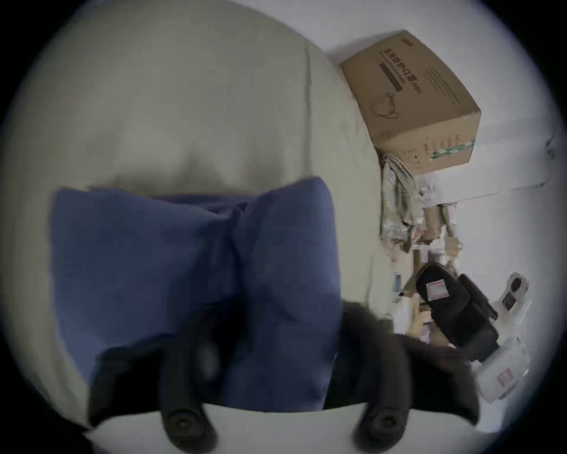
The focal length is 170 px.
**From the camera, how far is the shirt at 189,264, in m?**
0.104 metres

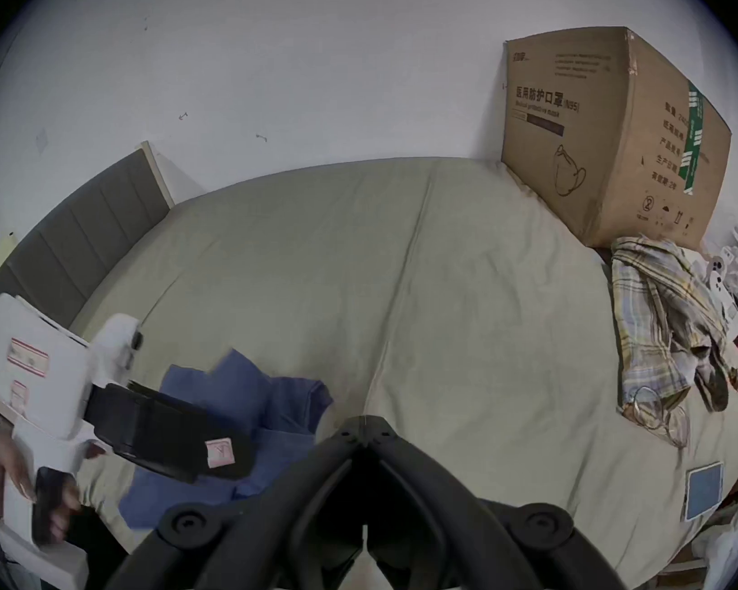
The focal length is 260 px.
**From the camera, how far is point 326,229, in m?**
0.518 metres

